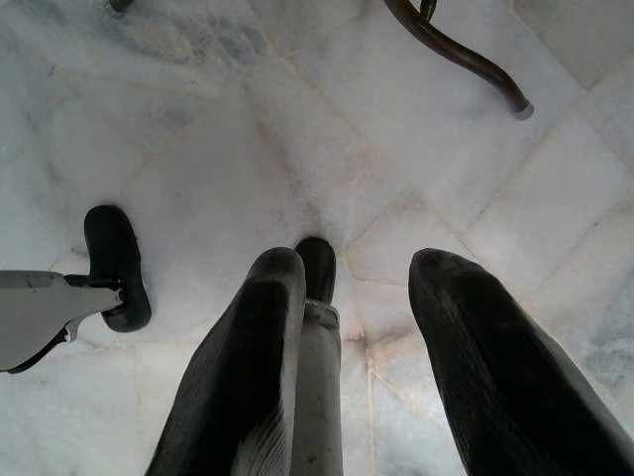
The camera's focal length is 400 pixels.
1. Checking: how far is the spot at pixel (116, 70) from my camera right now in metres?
It's about 0.609 m away.
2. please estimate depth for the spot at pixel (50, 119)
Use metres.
Somewhere near 0.615 m.
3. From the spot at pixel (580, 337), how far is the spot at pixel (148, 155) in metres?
Somewhere around 0.738 m.
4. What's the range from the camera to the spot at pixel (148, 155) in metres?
The depth is 0.617 m.
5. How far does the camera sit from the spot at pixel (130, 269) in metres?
Roughly 0.605 m from the viewpoint.
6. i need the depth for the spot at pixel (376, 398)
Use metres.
0.638 m, roughly.
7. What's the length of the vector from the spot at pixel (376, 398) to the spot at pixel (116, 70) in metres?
Roughly 0.651 m in a straight line.
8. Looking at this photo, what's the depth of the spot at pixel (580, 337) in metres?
Looks like 0.635 m.
